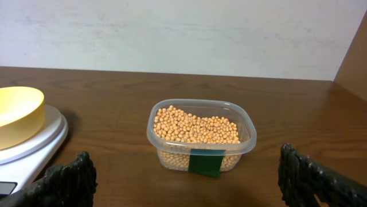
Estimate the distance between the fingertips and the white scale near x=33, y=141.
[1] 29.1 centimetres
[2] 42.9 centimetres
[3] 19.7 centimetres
1
